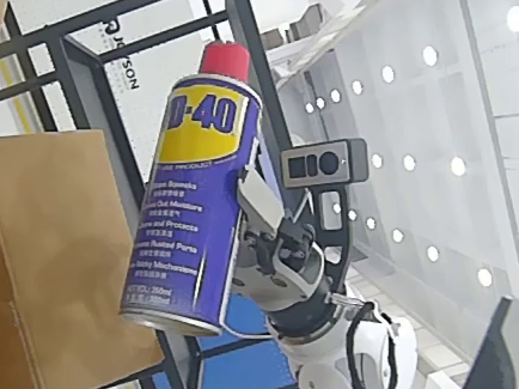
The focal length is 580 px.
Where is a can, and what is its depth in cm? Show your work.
Pixel: (191, 199)
Edge pixels: (150, 175), (239, 196)
Size in pixels = sqrt((239 - 150)^2 + (196 - 175)^2) = 91 px
Actual size ≈ 5.6 cm
Depth = focal length * actual size / size in pixels = 580 * 5.6 / 91 = 35.7 cm
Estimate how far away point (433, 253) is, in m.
6.836
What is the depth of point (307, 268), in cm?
42.2
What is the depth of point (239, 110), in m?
0.356
